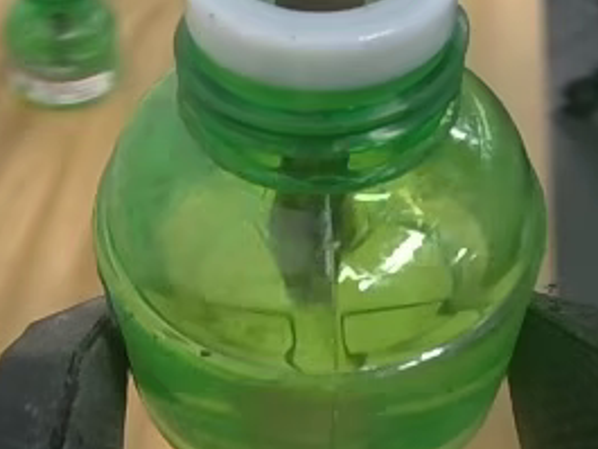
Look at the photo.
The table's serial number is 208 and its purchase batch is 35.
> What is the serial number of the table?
The table's serial number is 208.
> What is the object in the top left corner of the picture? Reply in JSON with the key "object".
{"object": "green bottle"}
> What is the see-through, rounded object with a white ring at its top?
It is a small green plastic bottle with liquid inside.
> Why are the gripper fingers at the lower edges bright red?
The gripper fingers are not red; they are black or dark grey.
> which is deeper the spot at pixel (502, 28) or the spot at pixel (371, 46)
the spot at pixel (502, 28)
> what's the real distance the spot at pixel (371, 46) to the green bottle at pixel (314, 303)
2.3 cm
